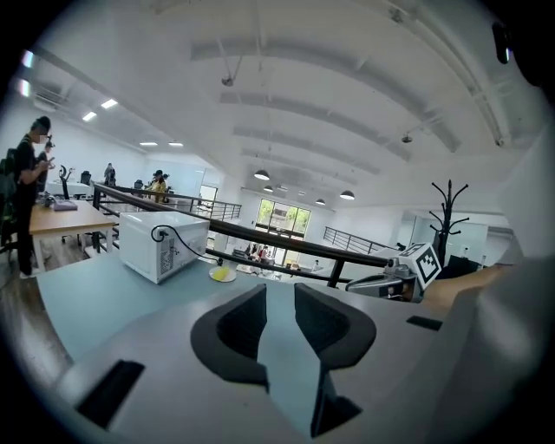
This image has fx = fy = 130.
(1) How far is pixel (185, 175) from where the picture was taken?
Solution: 490.7 centimeters.
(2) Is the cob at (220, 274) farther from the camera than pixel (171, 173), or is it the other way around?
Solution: Pixel (171, 173).
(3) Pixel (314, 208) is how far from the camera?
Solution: 710.1 centimeters.
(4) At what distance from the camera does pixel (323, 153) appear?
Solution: 397.8 centimeters.
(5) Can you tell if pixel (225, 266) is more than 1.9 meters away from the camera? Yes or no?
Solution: No.
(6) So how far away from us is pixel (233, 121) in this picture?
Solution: 332.4 centimeters.
